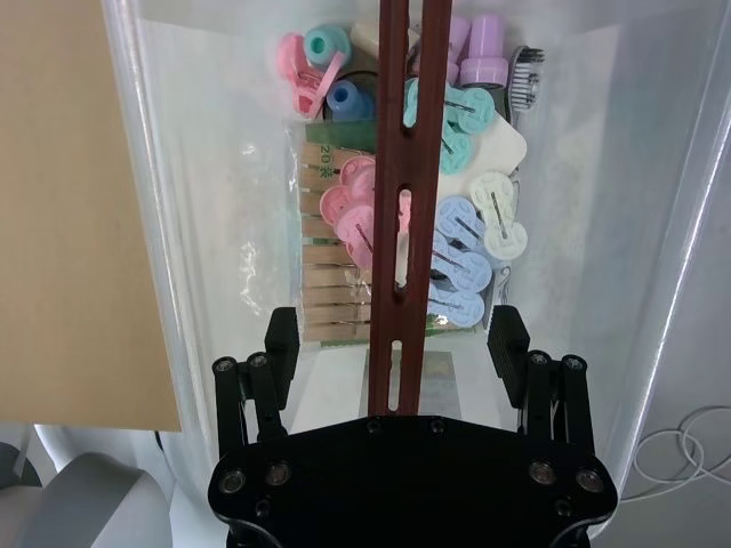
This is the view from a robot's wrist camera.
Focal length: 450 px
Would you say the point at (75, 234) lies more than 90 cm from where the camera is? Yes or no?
No.
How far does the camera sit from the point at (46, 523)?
45.5 cm.
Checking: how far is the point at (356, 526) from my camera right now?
9.9 cm.
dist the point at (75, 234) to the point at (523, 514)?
41.6 cm.
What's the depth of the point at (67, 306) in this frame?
41.8 cm.
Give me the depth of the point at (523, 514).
10.1 cm.
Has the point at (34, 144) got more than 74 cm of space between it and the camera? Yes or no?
No.
